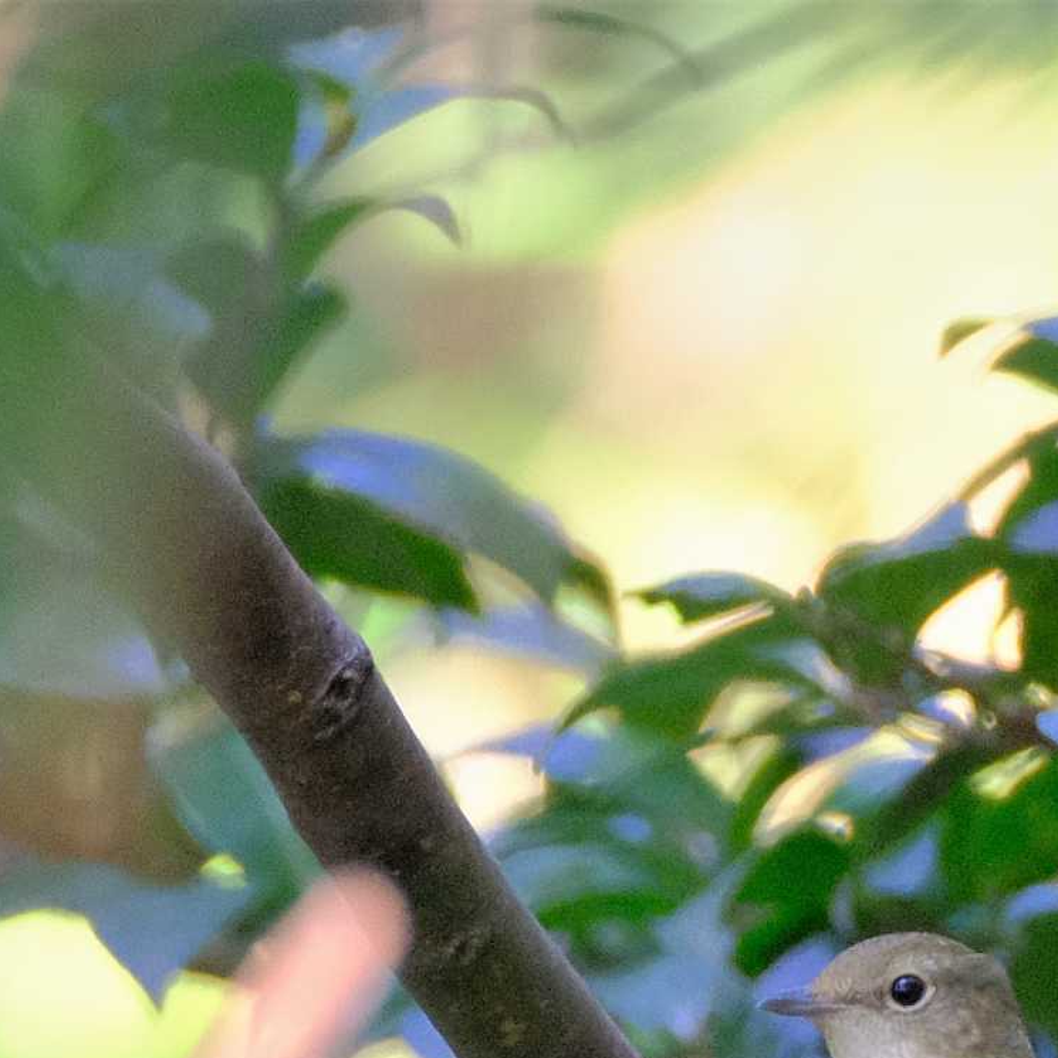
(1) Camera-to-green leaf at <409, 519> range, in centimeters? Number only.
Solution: 75.7
